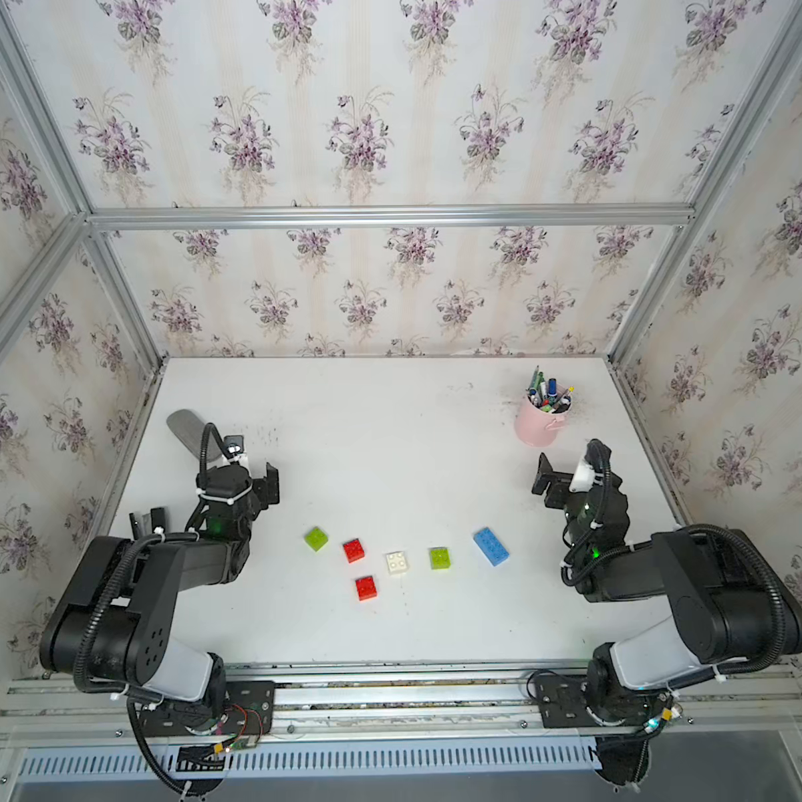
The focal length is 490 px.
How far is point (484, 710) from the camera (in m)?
0.749
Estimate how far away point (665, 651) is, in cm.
55.5
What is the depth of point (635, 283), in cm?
110.9
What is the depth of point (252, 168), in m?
0.916
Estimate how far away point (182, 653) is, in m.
0.581
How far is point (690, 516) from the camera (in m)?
1.004
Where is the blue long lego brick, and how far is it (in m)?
(495, 551), 0.895 m
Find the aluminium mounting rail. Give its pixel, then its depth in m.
(39, 706), 0.751 m
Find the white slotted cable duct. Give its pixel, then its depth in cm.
(27, 768), 69.3 cm
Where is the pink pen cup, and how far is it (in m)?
(535, 426), 0.991 m
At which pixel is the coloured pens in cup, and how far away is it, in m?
(543, 393), 1.027 m
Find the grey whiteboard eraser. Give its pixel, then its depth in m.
(184, 423), 1.047 m
